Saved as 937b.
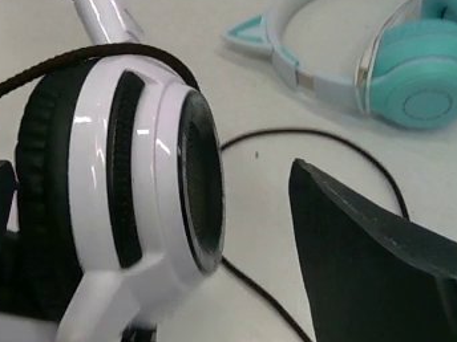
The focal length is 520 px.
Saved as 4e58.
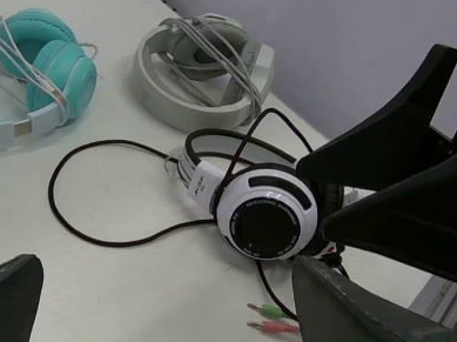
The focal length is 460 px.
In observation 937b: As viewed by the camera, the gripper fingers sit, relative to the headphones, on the left.
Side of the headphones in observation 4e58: left.
